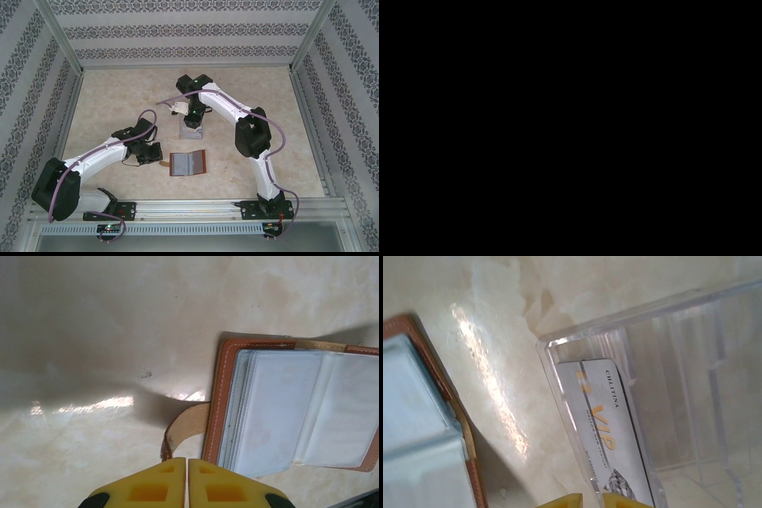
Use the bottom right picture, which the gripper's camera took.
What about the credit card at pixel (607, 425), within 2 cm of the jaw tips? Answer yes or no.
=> no
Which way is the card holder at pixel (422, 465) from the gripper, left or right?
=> left
